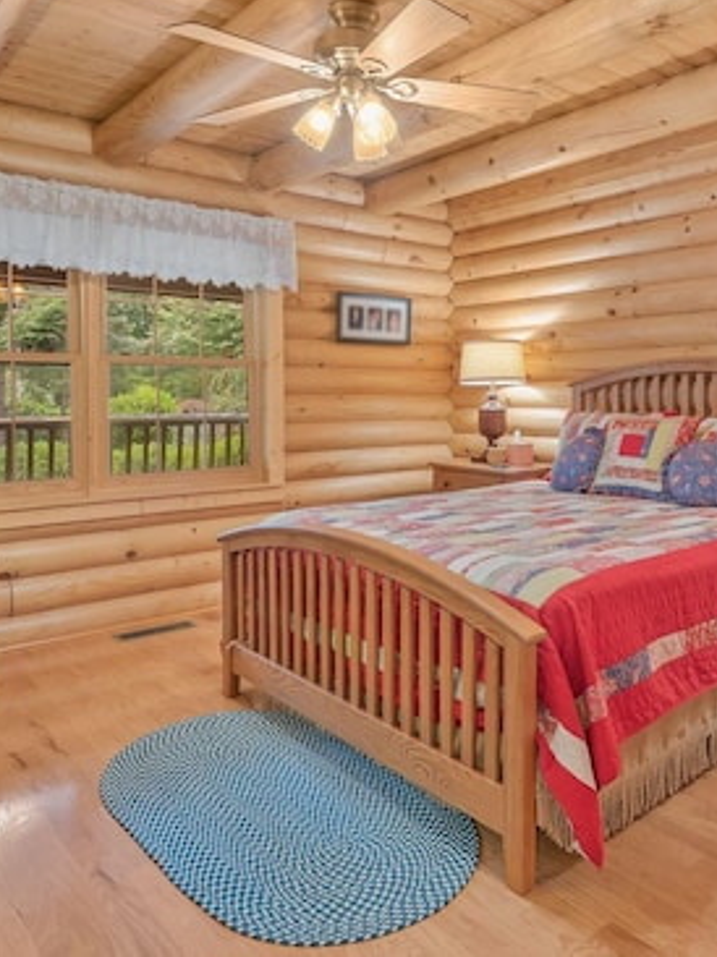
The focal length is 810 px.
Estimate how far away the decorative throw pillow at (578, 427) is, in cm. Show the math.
Edge pixels: (558, 439), (612, 417)
Physical size ≈ 31.4 cm
Size in pixels = √((612 − 558)² + (439 − 417)²) = 58 px
Depth = focal length × physical size / size in pixels = 810 × 31.4 / 58 = 438.5 cm
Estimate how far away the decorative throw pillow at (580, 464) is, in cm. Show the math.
Edge pixels: (588, 426), (567, 492)
Physical size ≈ 35.3 cm
Size in pixels = √((588 − 567)² + (492 − 426)²) = 69 px
Depth = focal length × physical size / size in pixels = 810 × 35.3 / 69 = 414.4 cm
